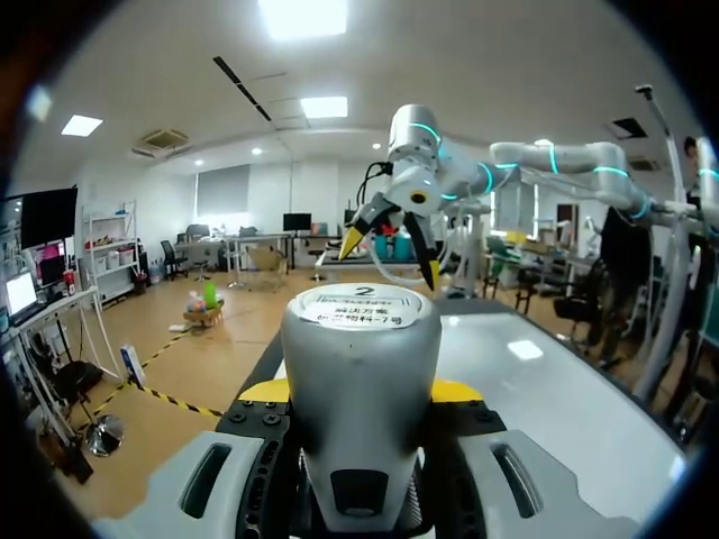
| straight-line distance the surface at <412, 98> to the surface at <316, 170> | 2857 mm |
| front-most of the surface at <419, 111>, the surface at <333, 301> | the surface at <333, 301> |
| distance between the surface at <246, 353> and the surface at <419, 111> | 1983 mm |
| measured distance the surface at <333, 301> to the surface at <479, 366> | 390 mm |
